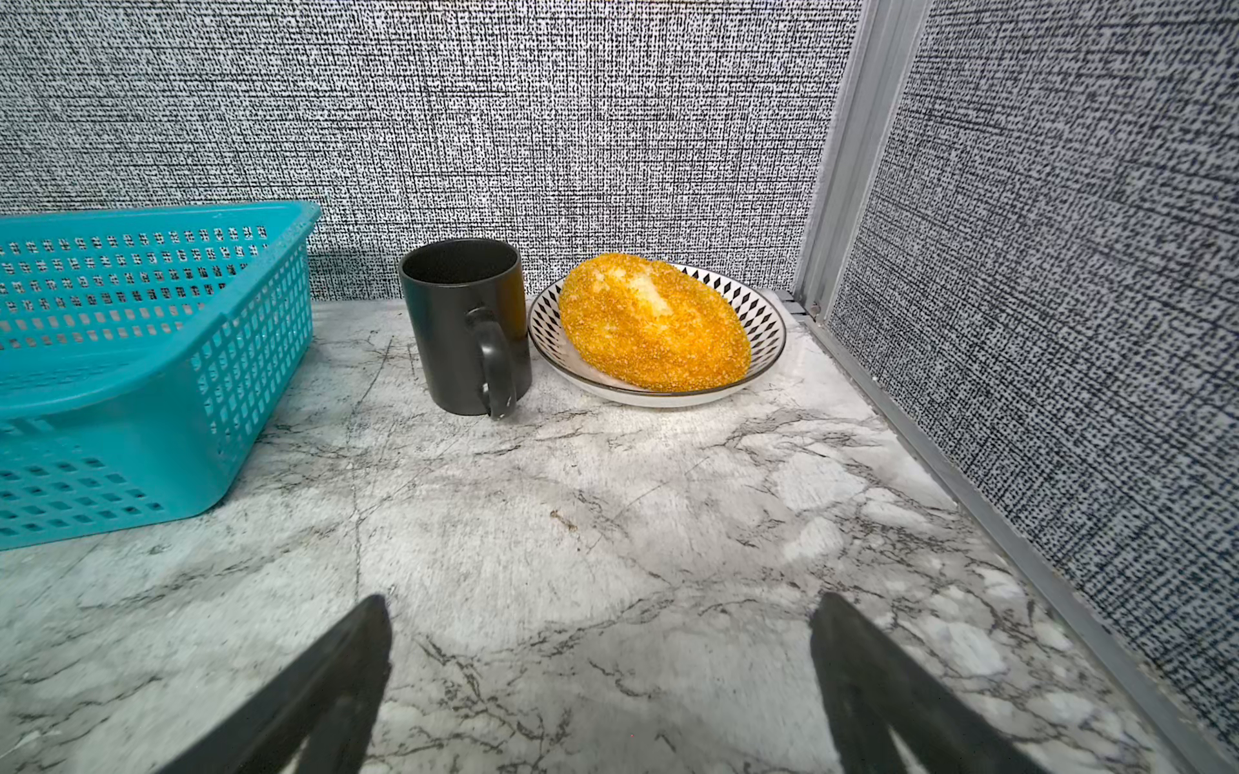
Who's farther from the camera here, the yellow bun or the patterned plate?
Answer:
the patterned plate
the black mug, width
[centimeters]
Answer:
about 7.4 cm
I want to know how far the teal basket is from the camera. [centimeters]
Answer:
about 24.3 cm
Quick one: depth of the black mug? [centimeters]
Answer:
about 27.8 cm
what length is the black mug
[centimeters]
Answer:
about 12.5 cm
